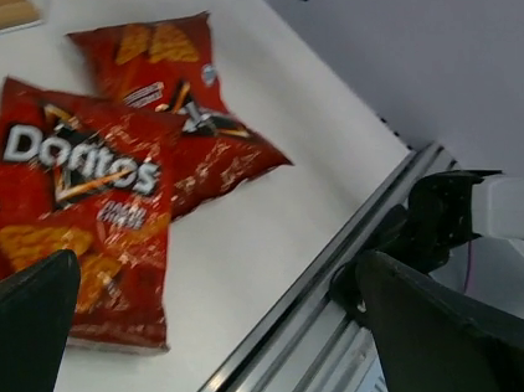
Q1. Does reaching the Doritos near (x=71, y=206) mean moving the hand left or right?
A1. left

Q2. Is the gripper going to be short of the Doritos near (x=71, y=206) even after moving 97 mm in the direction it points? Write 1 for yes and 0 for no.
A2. 1

